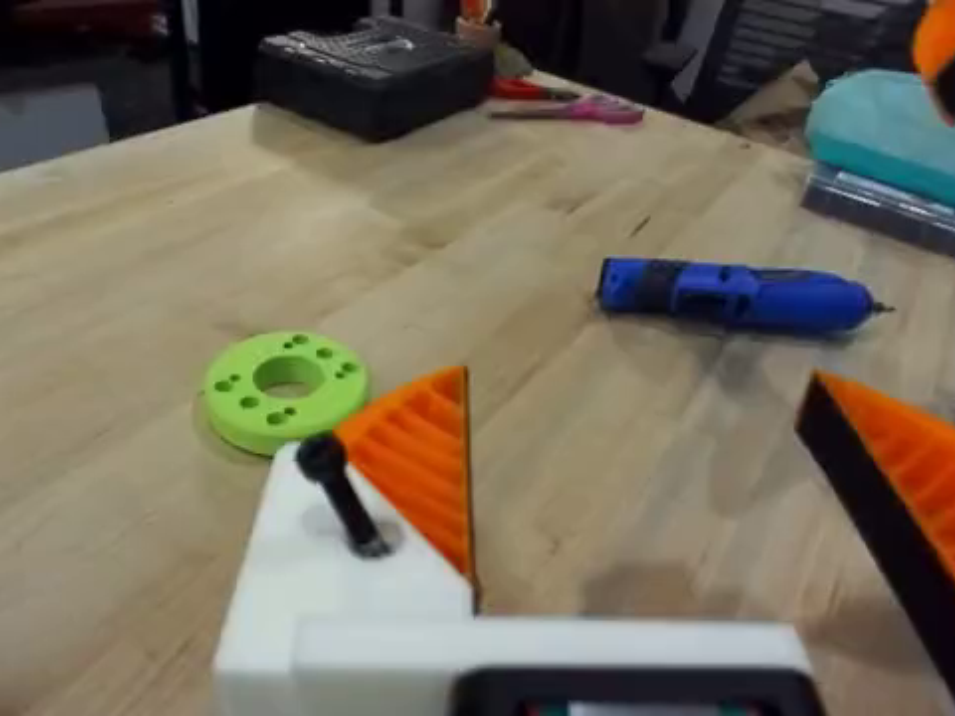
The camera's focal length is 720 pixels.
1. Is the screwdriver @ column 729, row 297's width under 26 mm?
nope
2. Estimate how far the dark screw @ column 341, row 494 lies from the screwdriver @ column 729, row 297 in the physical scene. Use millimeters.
Estimated: 450 mm.
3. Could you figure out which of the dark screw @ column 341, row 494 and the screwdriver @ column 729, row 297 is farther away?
The screwdriver is more distant.
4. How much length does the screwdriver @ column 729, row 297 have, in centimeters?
I'd guess 22.6 cm.
